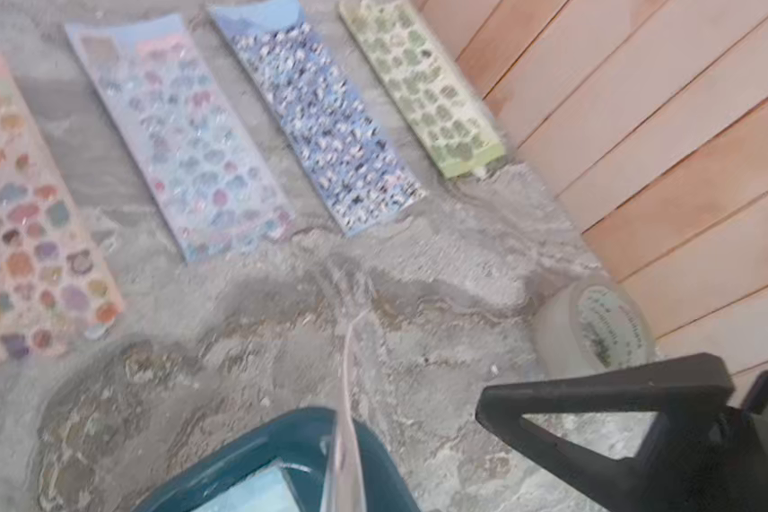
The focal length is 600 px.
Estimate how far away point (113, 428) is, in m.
0.35
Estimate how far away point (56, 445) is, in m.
0.33
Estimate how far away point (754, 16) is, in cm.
49.5
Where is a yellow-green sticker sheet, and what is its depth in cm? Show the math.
Position in the image: (449, 121)
Edges: (370, 0), (484, 173)
Size in pixels = sqrt((484 - 370)^2 + (173 - 0)^2) = 207 px
True size: about 19.7 cm
Distance from the camera = focal length * true size / size in pixels = 600 * 19.7 / 207 = 57.1 cm
